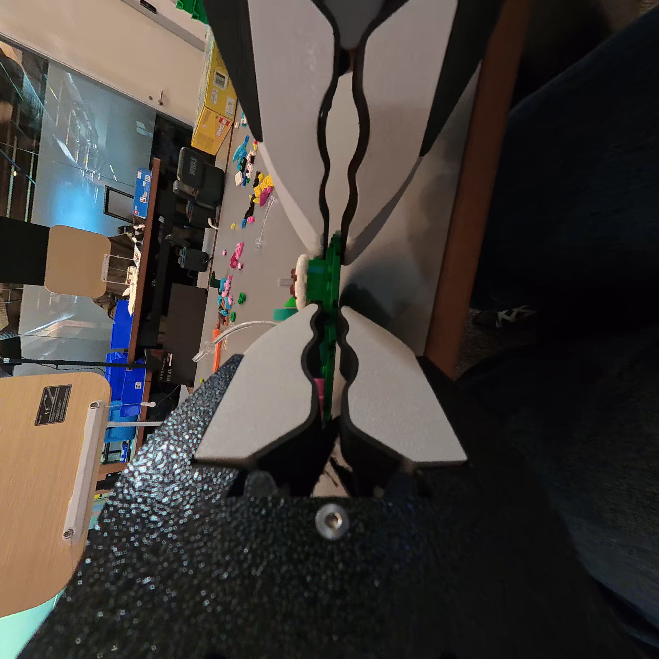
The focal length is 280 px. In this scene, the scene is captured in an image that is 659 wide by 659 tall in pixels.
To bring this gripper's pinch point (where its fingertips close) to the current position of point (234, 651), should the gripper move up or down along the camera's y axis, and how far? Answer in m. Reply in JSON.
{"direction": "down", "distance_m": 0.052}

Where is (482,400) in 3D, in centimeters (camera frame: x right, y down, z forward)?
(15.2, 7.0, 27.5)

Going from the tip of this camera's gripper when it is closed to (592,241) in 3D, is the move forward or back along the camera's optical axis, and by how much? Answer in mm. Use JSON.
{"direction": "forward", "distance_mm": 79}

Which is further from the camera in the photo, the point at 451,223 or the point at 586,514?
the point at 586,514

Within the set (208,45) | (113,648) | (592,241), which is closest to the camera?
(113,648)

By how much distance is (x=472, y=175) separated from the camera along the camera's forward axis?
13.9 cm

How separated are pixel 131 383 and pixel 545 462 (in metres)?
2.055

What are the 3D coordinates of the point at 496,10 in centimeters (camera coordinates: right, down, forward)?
(5.1, -9.8, 8.5)

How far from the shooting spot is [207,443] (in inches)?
2.62

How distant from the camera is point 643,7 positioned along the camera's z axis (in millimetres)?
631

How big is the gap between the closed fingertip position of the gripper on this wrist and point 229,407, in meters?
0.080

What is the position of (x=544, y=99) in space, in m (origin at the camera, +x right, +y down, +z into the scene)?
(0.183, -0.196, 0.235)

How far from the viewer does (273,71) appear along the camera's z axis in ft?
0.301

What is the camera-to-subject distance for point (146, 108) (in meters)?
3.274

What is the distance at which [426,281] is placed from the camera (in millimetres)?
144

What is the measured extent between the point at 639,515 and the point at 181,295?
31.16 inches

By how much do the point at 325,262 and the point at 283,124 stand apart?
5.5 cm

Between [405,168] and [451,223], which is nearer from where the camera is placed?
[405,168]

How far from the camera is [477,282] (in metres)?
0.364

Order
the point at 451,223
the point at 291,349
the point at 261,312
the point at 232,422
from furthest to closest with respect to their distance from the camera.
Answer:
the point at 261,312 → the point at 451,223 → the point at 291,349 → the point at 232,422

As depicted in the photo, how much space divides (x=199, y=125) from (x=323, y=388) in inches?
29.76

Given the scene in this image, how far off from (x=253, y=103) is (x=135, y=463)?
0.378ft

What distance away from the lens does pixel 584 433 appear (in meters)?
0.189

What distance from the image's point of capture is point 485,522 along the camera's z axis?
5.2 centimetres

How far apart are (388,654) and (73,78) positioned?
4773mm

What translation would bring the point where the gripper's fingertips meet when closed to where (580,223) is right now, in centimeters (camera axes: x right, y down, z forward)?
(20.4, -7.7, 8.1)

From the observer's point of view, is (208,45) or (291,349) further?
(208,45)
